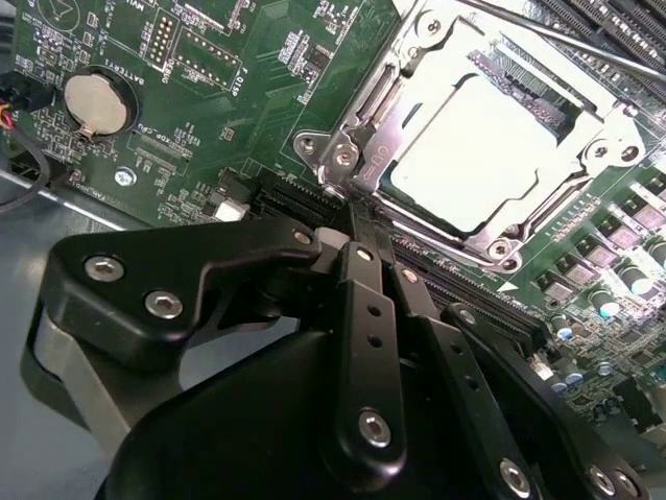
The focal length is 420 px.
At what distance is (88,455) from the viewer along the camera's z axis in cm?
24.4

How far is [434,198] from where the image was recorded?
0.144 meters

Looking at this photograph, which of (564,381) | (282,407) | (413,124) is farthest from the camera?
(564,381)

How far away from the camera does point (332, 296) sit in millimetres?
101

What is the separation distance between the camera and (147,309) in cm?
6.7

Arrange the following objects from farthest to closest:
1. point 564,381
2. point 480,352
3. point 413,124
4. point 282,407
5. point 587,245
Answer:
point 564,381, point 587,245, point 413,124, point 480,352, point 282,407

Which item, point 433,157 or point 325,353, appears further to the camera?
point 433,157

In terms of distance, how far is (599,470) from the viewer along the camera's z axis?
3.14 inches

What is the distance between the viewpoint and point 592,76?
4.91 inches

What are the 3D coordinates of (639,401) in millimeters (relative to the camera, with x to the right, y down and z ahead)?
(145, 72, 195)

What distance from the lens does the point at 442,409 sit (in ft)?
0.261

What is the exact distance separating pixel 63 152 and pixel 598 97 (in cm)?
18.3

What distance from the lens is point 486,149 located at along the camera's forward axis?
13.3cm

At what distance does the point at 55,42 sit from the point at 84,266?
0.101 meters

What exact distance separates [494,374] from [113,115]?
0.139 metres

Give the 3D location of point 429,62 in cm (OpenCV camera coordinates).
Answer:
(2.8, -5.5, 12.1)

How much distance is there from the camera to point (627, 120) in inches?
5.19

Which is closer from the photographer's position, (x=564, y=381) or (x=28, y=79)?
(x=28, y=79)

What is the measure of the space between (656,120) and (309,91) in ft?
0.367

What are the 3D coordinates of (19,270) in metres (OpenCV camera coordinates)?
(-0.101, 0.007, 0.131)

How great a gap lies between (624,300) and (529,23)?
123 mm

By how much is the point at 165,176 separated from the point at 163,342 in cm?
10.3

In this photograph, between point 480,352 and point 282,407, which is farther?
point 480,352
